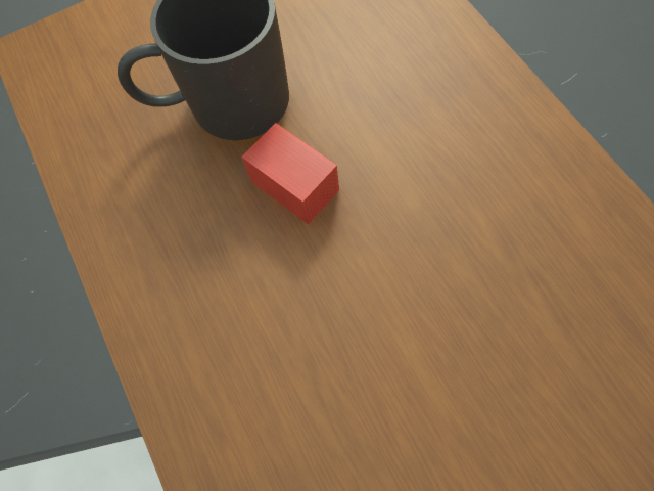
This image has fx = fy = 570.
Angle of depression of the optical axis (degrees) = 66
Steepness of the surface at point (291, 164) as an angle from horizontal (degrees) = 0
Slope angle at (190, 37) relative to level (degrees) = 89
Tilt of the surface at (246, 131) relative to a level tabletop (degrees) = 87
